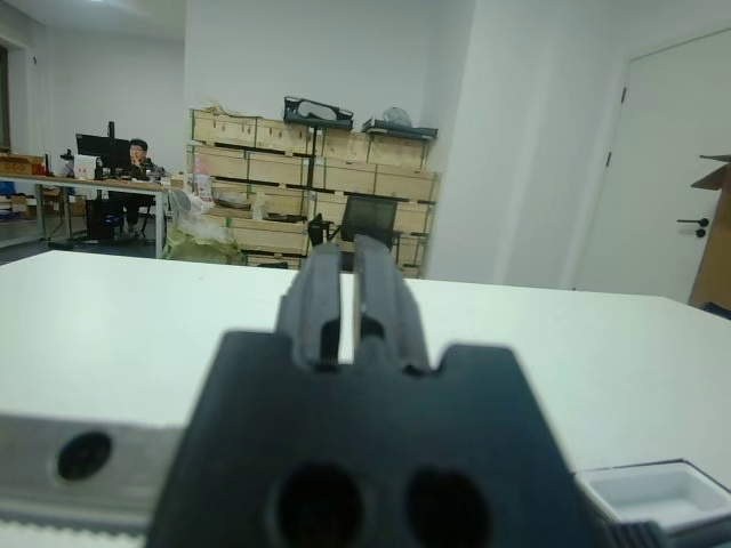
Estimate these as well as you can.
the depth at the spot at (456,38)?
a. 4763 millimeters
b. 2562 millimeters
b.
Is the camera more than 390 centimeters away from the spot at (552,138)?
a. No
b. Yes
a.
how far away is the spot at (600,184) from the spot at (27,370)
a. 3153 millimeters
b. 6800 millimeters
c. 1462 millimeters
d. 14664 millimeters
a.
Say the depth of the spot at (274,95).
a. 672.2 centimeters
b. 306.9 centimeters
b.
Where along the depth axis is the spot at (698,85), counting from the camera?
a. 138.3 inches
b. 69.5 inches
b.
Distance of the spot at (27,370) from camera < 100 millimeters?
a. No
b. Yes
a.
